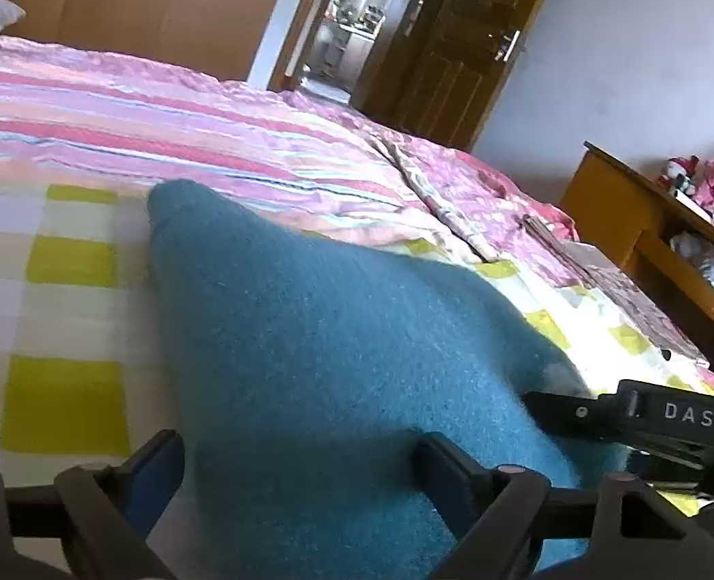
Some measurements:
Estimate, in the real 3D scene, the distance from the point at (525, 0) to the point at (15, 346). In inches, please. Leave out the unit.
102.2
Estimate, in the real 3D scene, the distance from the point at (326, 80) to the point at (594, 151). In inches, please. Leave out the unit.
165.3
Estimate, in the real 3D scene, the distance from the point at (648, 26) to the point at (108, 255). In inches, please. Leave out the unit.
91.3
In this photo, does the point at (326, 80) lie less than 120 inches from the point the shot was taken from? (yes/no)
No.
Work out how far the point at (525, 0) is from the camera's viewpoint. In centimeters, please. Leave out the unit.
210.6
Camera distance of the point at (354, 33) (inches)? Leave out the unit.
204.2
